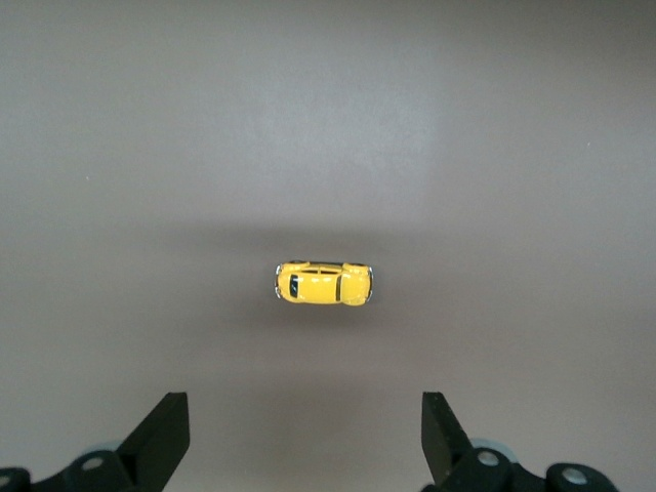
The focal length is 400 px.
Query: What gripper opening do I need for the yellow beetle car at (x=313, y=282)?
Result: Approx. 4.6 centimeters.
